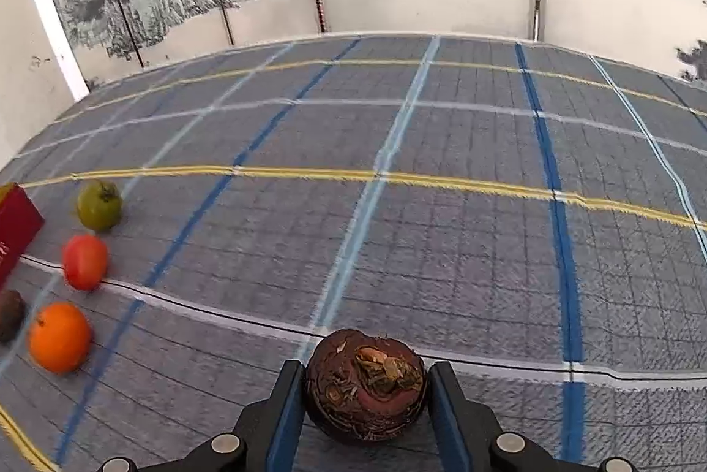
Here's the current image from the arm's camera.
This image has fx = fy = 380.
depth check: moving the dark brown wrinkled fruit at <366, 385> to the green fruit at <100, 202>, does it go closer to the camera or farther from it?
farther
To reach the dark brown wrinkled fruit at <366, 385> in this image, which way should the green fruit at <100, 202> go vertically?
down
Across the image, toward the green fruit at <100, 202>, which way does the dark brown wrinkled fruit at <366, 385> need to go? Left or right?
left
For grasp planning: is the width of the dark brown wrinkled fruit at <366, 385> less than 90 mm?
Yes
